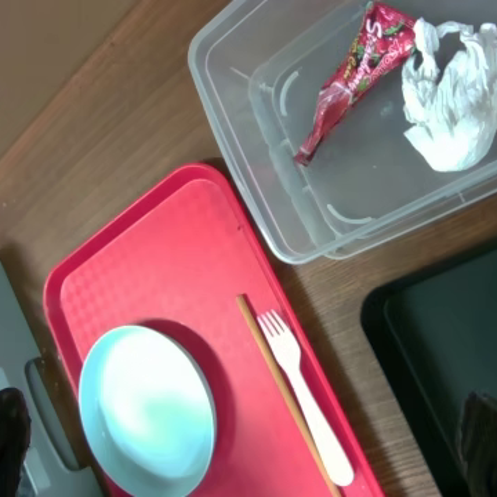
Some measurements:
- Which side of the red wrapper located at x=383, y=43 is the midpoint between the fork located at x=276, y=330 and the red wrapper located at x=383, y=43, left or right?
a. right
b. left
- b
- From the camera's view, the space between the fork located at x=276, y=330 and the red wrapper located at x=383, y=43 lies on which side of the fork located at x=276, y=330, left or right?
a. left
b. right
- b
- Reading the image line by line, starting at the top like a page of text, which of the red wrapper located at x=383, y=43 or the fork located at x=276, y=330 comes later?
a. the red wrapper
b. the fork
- b
